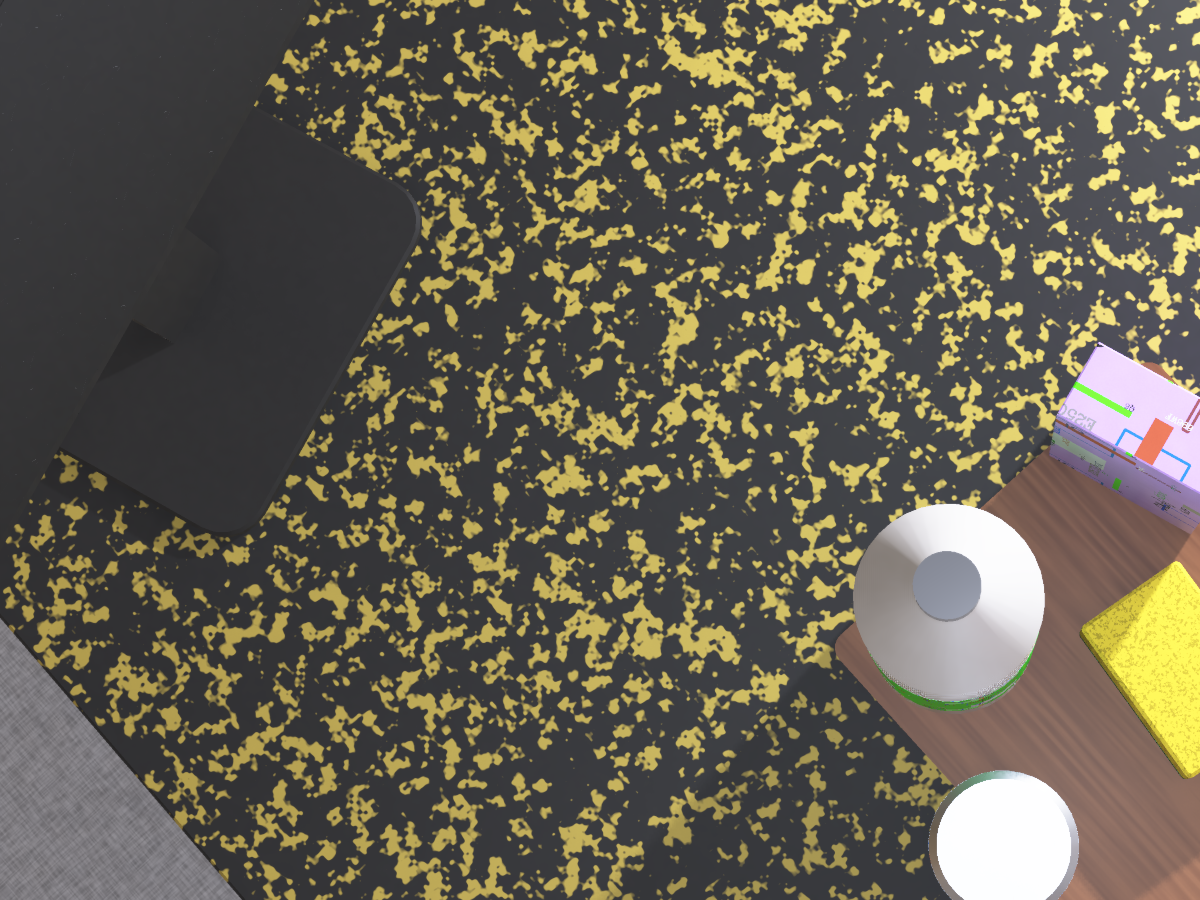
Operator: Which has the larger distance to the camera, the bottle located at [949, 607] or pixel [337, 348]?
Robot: Pixel [337, 348].
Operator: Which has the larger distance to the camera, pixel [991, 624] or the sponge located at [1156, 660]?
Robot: The sponge located at [1156, 660].
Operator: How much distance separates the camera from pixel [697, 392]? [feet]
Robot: 5.6 feet.
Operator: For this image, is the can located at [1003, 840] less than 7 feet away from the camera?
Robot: Yes.
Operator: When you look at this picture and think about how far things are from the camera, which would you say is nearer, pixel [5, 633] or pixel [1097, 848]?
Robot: Pixel [1097, 848].
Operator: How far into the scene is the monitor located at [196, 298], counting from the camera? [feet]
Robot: 5.7 feet.
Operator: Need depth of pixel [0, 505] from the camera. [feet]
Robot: 5.2 feet.
